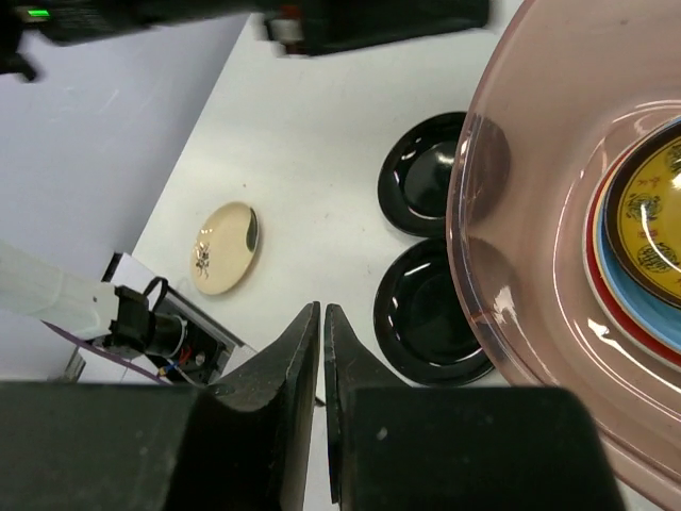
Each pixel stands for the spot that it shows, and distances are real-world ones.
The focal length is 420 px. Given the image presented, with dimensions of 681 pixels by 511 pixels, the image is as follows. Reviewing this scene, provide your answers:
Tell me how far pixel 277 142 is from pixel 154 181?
35.3cm

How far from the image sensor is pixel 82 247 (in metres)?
0.811

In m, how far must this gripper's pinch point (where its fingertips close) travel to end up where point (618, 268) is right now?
0.255

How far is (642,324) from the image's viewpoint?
0.910 feet

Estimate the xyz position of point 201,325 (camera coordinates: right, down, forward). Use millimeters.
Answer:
(-211, 96, 629)

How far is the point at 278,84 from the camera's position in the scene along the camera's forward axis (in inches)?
28.38

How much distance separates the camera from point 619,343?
0.326m

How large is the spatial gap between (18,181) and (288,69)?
502 mm

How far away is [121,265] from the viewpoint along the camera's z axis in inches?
33.30

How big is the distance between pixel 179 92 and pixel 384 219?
59.9cm

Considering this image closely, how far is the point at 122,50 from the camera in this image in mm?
756

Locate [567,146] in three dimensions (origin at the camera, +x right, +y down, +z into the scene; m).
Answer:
(0.219, -0.111, 0.398)

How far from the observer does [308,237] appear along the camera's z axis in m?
0.564

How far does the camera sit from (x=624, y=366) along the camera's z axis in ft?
1.053

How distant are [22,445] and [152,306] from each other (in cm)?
74.6

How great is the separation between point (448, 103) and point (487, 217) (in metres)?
0.164

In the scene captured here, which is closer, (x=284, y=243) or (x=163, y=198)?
(x=284, y=243)

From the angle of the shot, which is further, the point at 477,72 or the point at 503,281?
the point at 477,72

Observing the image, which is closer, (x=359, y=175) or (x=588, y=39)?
(x=588, y=39)

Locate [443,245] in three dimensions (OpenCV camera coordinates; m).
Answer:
(0.105, -0.017, 0.428)

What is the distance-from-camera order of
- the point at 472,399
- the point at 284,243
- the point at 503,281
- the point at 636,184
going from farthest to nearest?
the point at 284,243
the point at 503,281
the point at 636,184
the point at 472,399

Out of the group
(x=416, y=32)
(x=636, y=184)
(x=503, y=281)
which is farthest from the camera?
(x=503, y=281)

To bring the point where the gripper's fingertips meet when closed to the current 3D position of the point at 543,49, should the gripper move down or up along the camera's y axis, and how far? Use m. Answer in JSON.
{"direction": "up", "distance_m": 0.170}

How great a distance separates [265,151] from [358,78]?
0.189 m

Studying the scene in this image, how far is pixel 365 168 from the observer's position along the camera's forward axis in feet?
1.780

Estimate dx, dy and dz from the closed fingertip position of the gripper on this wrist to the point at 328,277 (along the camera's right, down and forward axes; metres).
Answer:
(-0.009, 0.003, 0.373)

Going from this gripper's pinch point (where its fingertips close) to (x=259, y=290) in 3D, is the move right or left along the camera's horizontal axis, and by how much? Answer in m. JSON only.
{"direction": "left", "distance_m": 0.109}
